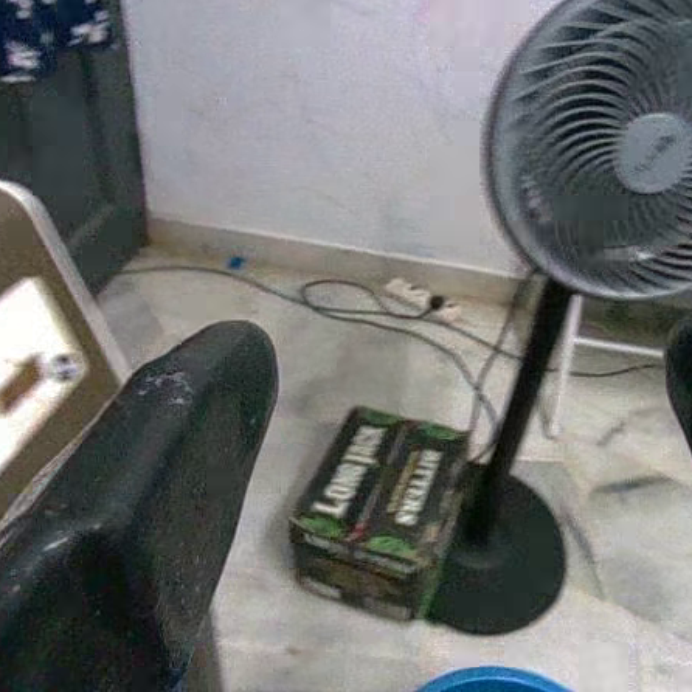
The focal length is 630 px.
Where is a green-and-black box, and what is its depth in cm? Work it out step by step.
Location: (376, 514)
Edges: (347, 603), (406, 420)
Apparent size = √((406 - 347)² + (603 - 420)²) = 192 px
Actual size ≈ 25.7 cm
Distance from the camera = focal length × actual size / apparent size = 630 × 25.7 / 192 = 84.3 cm
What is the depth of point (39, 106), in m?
0.970
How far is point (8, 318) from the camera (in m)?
0.247
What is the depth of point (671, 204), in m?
0.515
